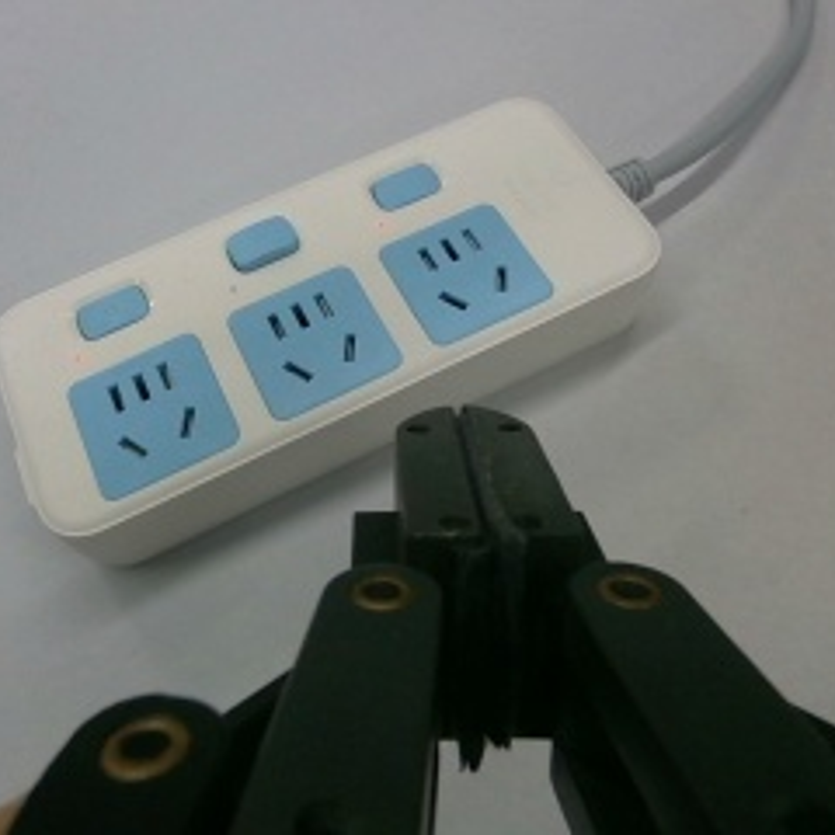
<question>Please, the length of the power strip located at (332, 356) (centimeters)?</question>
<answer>16.7 cm</answer>
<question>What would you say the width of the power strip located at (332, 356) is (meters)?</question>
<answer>0.073 m</answer>
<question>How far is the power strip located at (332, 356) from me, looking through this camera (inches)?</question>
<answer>7.2 in</answer>
